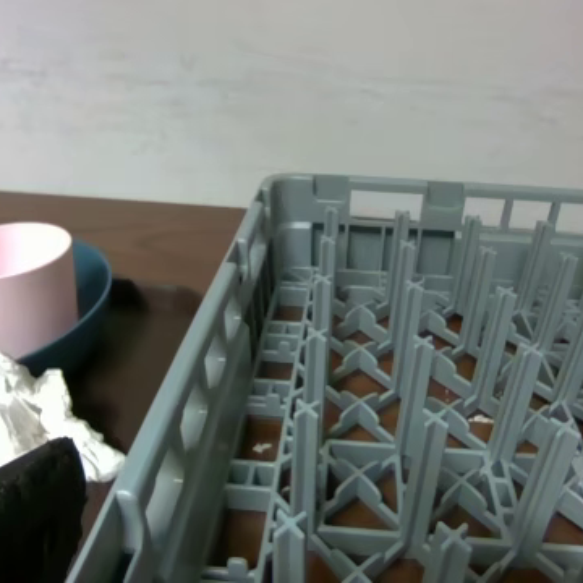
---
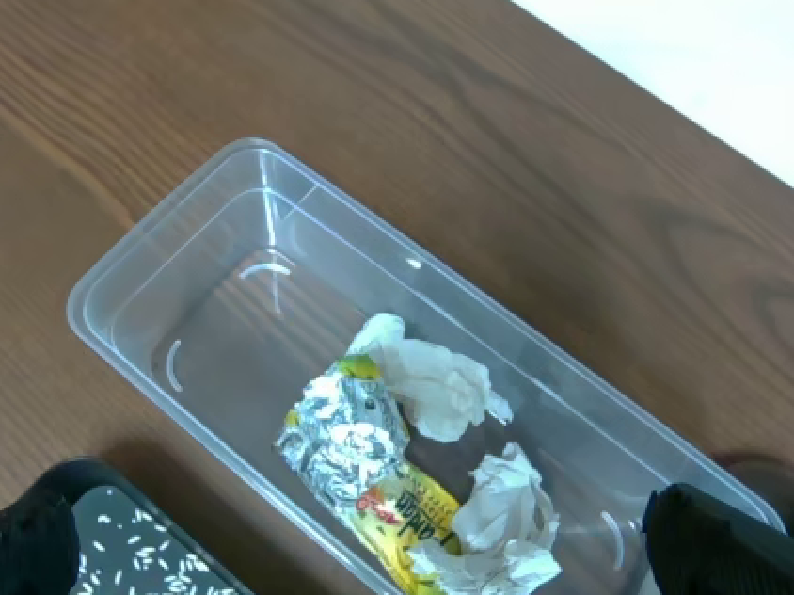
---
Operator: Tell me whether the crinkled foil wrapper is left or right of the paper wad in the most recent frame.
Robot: left
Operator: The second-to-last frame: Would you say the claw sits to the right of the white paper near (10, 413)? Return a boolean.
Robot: True
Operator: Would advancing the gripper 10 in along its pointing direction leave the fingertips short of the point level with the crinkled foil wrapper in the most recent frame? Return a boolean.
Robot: False
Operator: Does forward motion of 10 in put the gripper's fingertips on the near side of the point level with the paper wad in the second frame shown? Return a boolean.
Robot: False
